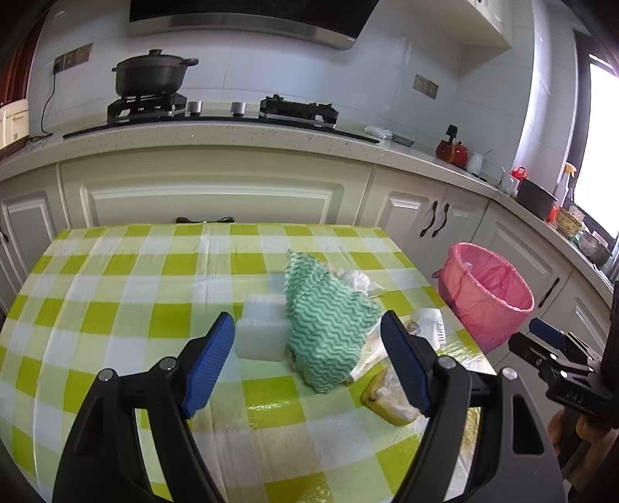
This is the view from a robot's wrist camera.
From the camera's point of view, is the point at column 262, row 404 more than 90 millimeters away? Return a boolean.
true

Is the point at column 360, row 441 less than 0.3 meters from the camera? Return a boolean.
true

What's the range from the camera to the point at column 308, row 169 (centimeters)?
48.3

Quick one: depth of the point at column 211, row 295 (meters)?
0.311

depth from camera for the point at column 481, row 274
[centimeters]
50.0

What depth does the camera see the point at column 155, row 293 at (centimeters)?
28.6

